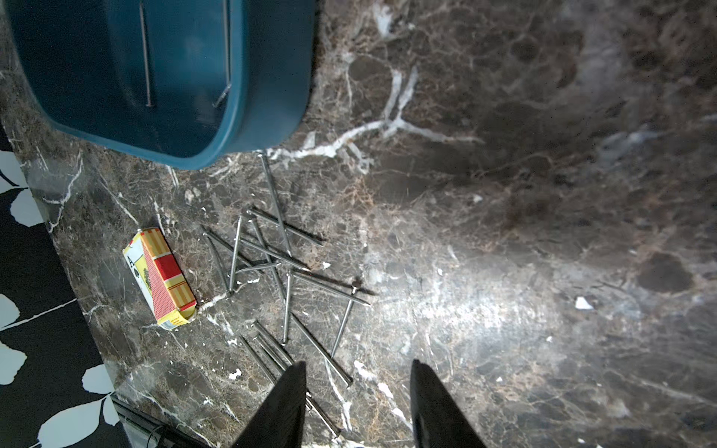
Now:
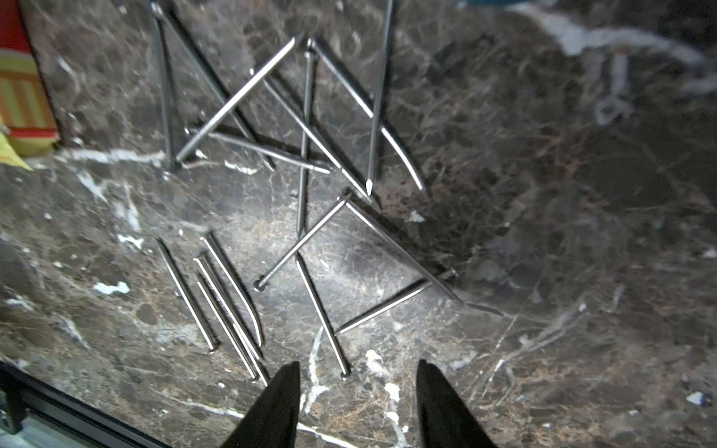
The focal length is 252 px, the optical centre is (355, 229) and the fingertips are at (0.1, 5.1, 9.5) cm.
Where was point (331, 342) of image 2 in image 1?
[332, 364]
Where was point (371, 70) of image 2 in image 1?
[273, 210]
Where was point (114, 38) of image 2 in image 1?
[200, 251]
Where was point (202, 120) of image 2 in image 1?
[231, 267]
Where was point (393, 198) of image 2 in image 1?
[311, 261]
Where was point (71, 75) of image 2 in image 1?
[193, 273]
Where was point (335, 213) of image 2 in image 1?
[294, 282]
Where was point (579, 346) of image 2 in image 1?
[462, 300]
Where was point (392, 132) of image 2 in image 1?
[294, 230]
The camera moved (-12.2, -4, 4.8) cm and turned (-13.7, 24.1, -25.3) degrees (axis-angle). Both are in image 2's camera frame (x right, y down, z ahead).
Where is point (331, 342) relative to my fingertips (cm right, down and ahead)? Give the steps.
Match in image 1: (332, 364)
Lens distortion: small
Corrected for the turn = (332, 364) rotated by (13.7, -24.1, 25.3) degrees = (173, 263)
Shift in x = 173 − 331 = -158 px
Pixels from centre = 173 − 355 = -182 px
Depth = (focal length × move right − pixels from centre × move ahead) / shift = (252 × (-12.2) − (-182) × 4.8) / (-158) = (-3074.4 − (-873.6)) / (-158) = -2200.8 / (-158) = 13.9 cm
Right of the camera ≈ -1.3 cm
Down from the camera ≈ 5.8 cm
Offset = (right, down, depth) − fingertips = (-1.3, 5.8, 13.9) − (0.1, 5.1, 9.5) = (-1.4, 0.7, 4.4) cm
Is that point where the fingertips would close? no
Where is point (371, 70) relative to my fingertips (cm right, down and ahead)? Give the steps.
Match in image 1: (273, 210)
Lens distortion: small
Corrected for the turn = (273, 210) rotated by (13.7, -24.1, 25.3) degrees = (158, 59)
Shift in x = 158 − 371 = -213 px
Pixels from centre = 158 − 355 = -197 px
Depth = (focal length × move right − pixels from centre × move ahead) / shift = (252 × (-12.2) − (-197) × 4.8) / (-213) = (-3074.4 − (-945.6)) / (-213) = -2128.8 / (-213) = 10.0 cm
Right of the camera ≈ 0.6 cm
Down from the camera ≈ -5.9 cm
Offset = (right, down, depth) − fingertips = (0.6, -5.9, 10.0) − (0.1, 5.1, 9.5) = (0.5, -11.0, 0.5) cm
Is that point where the fingertips would close? no
